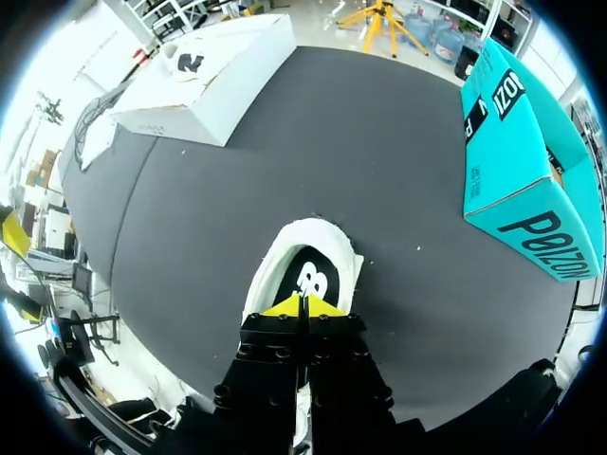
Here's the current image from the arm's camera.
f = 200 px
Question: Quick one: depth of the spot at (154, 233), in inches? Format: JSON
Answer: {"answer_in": 10.8}

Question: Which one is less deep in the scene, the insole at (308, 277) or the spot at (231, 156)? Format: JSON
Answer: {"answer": "insole at (308, 277)"}

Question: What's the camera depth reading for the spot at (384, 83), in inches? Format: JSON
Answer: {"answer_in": 10.3}

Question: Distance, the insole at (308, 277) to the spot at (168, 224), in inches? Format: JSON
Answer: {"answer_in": 9.7}

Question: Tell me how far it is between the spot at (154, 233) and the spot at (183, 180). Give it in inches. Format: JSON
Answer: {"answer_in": 4.2}

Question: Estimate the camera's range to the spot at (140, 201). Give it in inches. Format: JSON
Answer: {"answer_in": 11.5}

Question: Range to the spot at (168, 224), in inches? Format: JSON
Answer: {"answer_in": 10.6}

